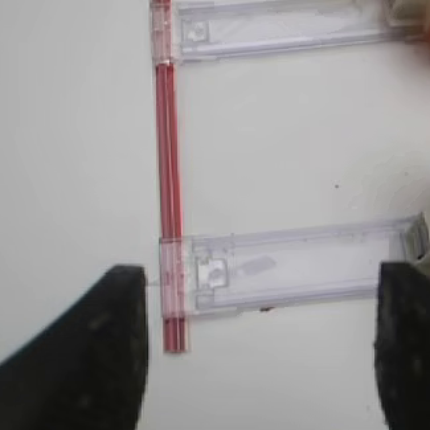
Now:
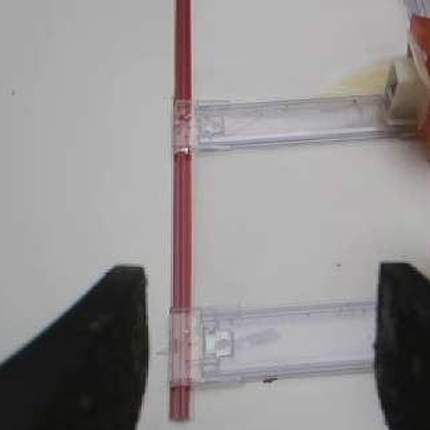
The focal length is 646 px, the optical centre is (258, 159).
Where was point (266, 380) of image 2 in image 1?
[263, 309]
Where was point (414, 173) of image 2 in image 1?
[419, 81]
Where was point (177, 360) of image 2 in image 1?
[170, 292]
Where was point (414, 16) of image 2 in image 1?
out of view
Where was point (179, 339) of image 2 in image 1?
[170, 270]
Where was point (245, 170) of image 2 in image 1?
[234, 82]
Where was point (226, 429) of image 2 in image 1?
[224, 360]
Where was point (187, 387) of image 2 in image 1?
[181, 319]
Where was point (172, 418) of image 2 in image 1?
[167, 351]
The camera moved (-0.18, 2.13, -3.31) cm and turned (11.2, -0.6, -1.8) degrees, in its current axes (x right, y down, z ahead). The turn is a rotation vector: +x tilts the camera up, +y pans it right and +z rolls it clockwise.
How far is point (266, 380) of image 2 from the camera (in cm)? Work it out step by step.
In image 1: (263, 309)
Lens distortion: small
Corrected for the turn = (263, 309) rotated by (-11.2, 0.6, 1.8) degrees = (263, 451)
Shift in y = 451 − 380 = 71 px
Pixels from centre = 451 − 159 = 292 px
Depth = (focal length × move down − pixels from centre × move ahead) ÷ shift = (646 × 2.13 − 292 × (-3.31)) ÷ 71 = (1375.98 − (-966.52)) ÷ 71 = 2342.5 ÷ 71 = 33.0 cm
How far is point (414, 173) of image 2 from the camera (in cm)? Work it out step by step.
In image 1: (419, 81)
Lens distortion: small
Corrected for the turn = (419, 81) rotated by (-11.2, 0.6, 1.8) degrees = (426, 213)
Shift in y = 213 − 173 = 40 px
Pixels from centre = 213 − 159 = 54 px
Depth = (focal length × move down − pixels from centre × move ahead) ÷ shift = (646 × 2.13 − 54 × (-3.31)) ÷ 40 = (1375.98 − (-178.74)) ÷ 40 = 1554.72 ÷ 40 = 38.9 cm
